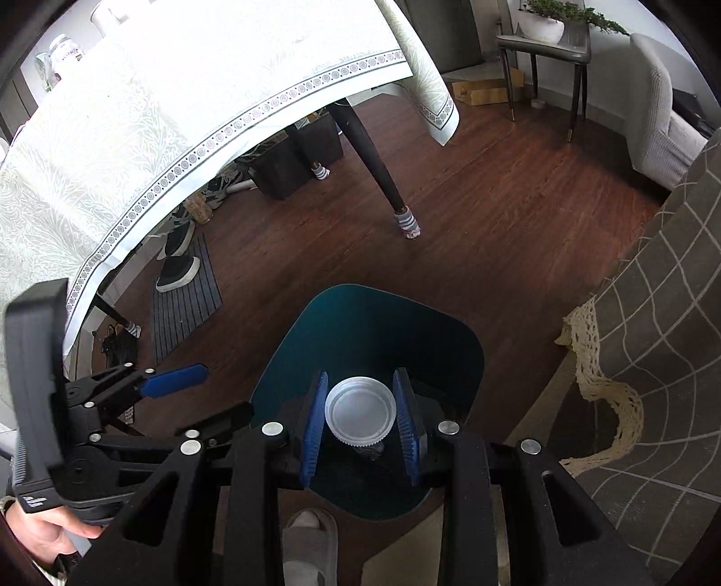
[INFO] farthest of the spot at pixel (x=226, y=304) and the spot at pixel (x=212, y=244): The spot at pixel (x=212, y=244)
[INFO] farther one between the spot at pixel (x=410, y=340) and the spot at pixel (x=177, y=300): The spot at pixel (x=177, y=300)
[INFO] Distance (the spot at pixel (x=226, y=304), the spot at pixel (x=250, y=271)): 5 inches
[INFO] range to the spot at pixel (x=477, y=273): 24 inches
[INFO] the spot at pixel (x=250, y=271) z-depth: 34 inches
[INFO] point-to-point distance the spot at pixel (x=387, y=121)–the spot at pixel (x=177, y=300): 51 inches
